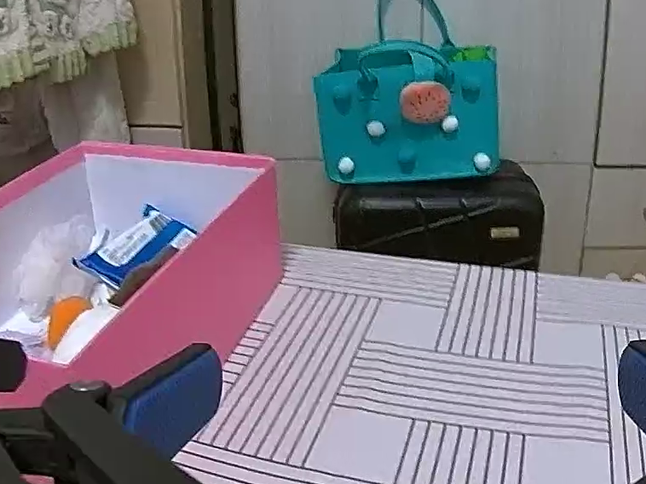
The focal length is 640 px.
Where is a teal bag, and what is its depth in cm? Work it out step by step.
Location: (402, 110)
Endpoints: (312, 79), (496, 71)
Span in the image = √((496 − 312)² + (79 − 71)²) = 184 px
Actual span ≈ 28.8 cm
Distance = focal length × actual span ÷ span in the image = 640 × 28.8 ÷ 184 = 100.2 cm
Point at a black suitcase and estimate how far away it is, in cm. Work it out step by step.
Location: (487, 221)
Endpoints: (336, 196), (543, 217)
Span in the image = √((543 − 336)² + (217 − 196)²) = 208 px
Actual span ≈ 34.0 cm
Distance = focal length × actual span ÷ span in the image = 640 × 34.0 ÷ 208 = 104.6 cm
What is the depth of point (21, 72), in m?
0.89
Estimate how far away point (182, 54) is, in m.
1.24
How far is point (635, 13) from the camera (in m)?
1.10
